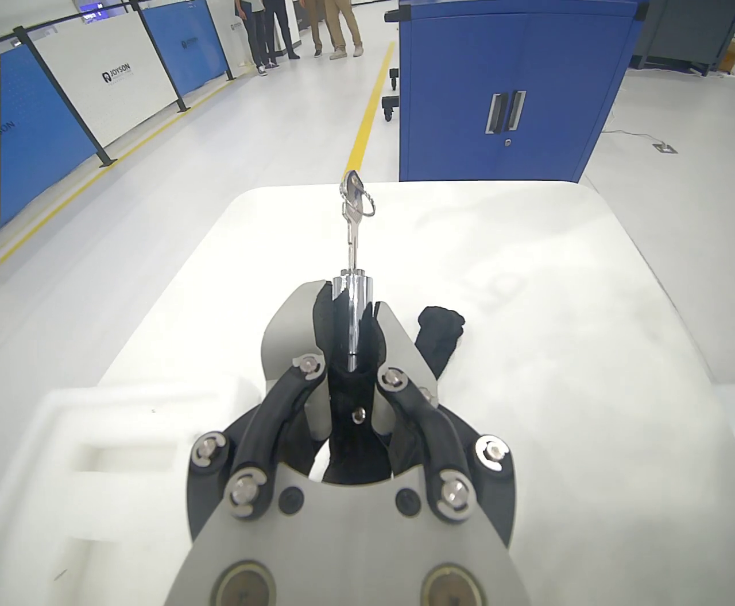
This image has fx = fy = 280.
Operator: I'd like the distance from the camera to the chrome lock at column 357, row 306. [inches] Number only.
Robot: 4.7
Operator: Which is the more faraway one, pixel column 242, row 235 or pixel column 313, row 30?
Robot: pixel column 313, row 30
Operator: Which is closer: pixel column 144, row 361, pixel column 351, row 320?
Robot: pixel column 351, row 320
